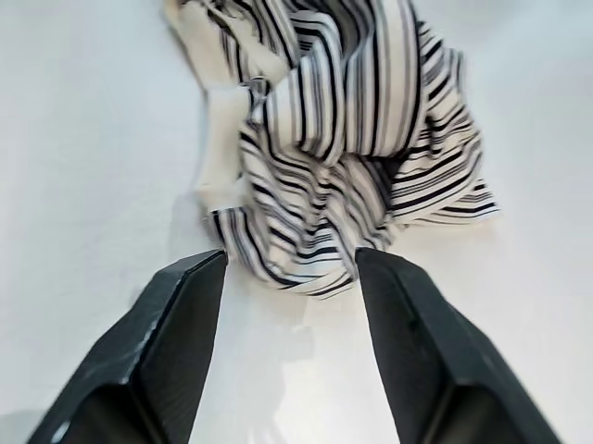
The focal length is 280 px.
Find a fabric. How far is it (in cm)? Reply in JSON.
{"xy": [345, 142], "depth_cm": 15.6}
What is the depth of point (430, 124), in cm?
15.8
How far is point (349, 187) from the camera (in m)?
0.164
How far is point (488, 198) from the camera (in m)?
0.209
